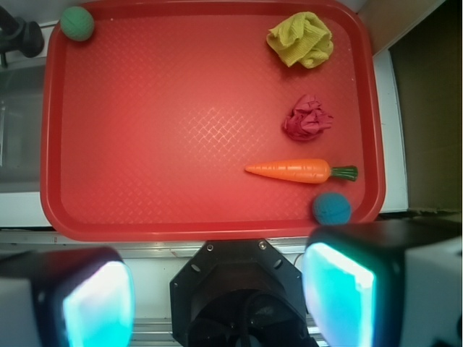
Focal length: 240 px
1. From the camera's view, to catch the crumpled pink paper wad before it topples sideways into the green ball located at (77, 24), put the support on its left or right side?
Left
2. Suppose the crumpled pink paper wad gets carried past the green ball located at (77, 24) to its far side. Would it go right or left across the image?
Left
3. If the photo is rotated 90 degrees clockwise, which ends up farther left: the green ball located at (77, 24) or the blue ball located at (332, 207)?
The blue ball
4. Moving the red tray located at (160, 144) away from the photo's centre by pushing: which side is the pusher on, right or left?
Right
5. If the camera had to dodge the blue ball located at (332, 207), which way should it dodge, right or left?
Left
